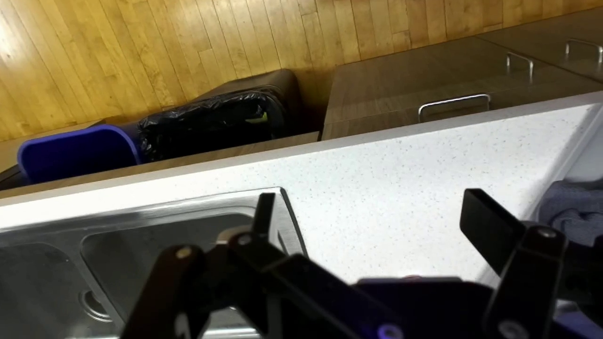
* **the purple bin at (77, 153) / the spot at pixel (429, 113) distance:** 38 inches
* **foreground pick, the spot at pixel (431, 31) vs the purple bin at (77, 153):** the purple bin at (77, 153)
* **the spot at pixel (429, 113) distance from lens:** 21 inches
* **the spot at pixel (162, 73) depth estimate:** 53 inches
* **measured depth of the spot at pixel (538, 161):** 17 inches
